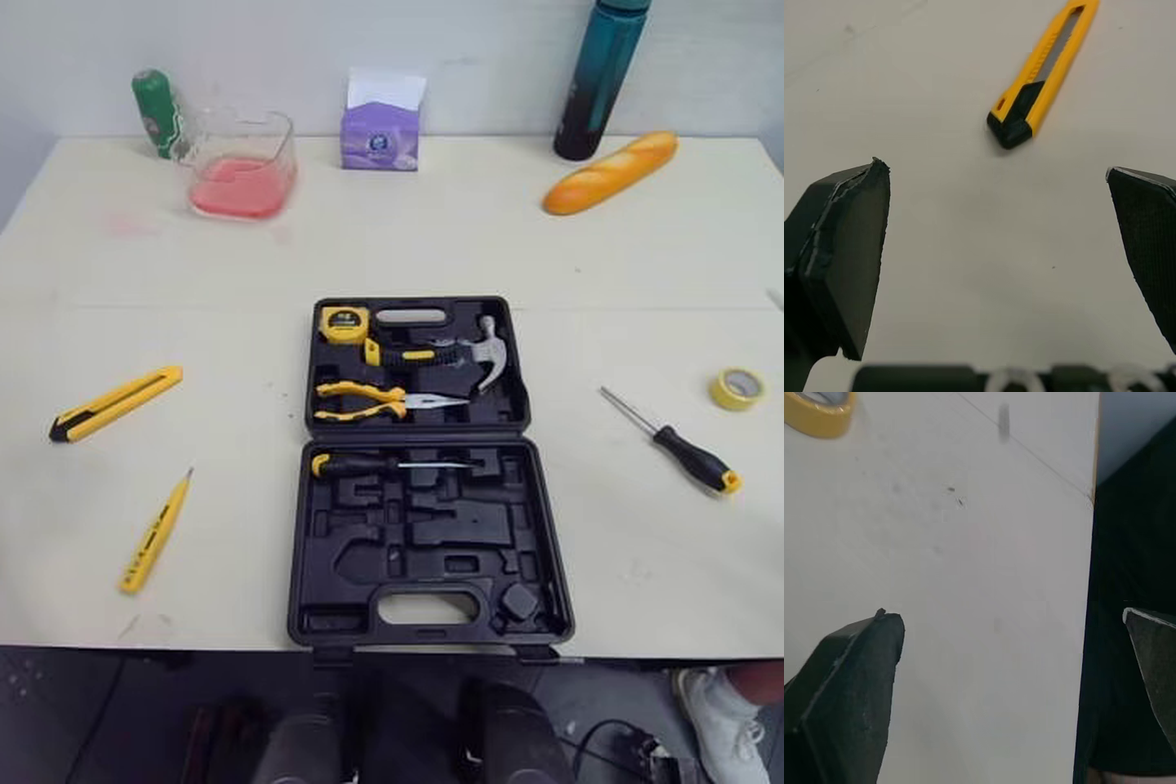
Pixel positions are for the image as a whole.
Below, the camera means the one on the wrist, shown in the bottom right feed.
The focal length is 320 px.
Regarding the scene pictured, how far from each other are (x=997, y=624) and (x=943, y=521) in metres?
0.080

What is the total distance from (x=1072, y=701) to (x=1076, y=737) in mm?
22

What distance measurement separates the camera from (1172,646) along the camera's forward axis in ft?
0.245

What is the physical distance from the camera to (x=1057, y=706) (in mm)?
205

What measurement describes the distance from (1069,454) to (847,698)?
1.273ft

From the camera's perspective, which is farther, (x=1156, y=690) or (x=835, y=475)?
(x=835, y=475)

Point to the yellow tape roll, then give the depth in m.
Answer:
(811, 407), 0.182 m

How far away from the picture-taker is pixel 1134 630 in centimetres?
9.5

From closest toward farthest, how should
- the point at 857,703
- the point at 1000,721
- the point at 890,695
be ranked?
the point at 857,703 < the point at 890,695 < the point at 1000,721

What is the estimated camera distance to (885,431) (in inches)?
9.14

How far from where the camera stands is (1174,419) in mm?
558

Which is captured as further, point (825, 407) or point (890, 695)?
point (825, 407)

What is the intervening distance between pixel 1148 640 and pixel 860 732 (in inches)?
2.97

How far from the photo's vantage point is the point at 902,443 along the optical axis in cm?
23.6

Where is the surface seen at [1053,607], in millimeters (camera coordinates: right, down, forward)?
(56, 15, 245)

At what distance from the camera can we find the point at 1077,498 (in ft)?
1.130

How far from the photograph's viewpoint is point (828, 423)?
0.188 m

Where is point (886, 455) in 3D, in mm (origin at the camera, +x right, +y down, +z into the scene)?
(-64, -91, 223)
